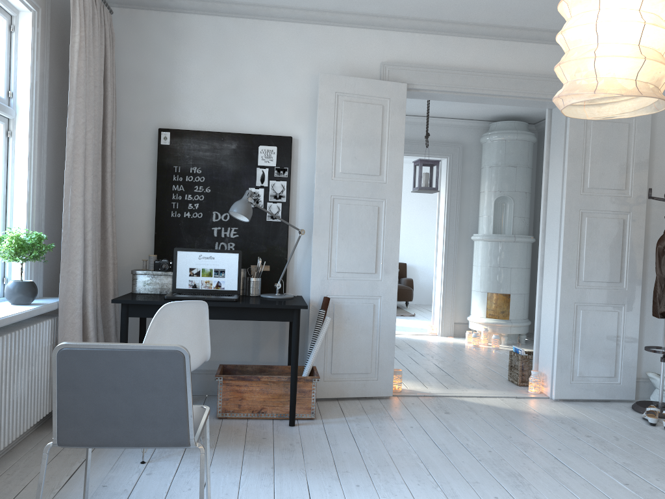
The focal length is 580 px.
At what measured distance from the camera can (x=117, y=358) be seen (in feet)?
6.00

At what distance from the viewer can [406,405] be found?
13.6ft

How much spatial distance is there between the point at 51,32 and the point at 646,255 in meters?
4.53

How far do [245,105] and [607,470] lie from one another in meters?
3.28

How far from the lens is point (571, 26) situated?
67.4 inches

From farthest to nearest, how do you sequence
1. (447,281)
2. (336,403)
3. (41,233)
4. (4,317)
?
(447,281) > (336,403) > (41,233) > (4,317)

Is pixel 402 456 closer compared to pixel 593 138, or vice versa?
pixel 402 456

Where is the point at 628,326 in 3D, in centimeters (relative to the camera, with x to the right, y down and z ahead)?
(231, 52, 449)

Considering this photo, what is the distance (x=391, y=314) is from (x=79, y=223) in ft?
7.28

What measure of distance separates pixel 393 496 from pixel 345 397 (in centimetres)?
166

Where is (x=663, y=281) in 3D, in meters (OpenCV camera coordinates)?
(2.40, 0.15, 4.17)

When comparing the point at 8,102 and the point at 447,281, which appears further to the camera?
the point at 447,281

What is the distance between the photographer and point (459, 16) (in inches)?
164

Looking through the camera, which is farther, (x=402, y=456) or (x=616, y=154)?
(x=616, y=154)

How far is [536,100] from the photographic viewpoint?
4.44 meters

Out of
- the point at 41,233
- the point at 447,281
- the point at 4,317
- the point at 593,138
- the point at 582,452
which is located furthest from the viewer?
the point at 447,281

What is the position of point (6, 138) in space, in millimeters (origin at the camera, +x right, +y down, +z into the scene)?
(-1782, -666, 3143)

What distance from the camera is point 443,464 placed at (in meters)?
3.04

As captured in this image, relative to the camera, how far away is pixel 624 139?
4438mm

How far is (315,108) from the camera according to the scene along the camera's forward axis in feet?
14.0

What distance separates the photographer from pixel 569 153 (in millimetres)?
4392

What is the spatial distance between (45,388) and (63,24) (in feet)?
7.39

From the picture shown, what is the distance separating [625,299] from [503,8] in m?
2.38
